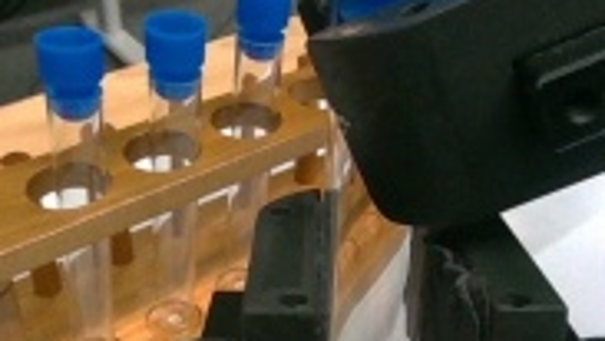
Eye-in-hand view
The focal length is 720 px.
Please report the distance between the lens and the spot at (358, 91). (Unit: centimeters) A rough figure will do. 7 centimeters
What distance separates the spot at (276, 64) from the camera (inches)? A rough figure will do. 9 inches
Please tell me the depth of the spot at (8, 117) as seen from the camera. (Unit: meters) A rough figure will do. 0.42 meters
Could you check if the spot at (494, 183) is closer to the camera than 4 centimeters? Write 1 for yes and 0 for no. 0
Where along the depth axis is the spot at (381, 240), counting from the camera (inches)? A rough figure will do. 3 inches
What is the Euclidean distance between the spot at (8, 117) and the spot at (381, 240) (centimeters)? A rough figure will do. 38 centimeters
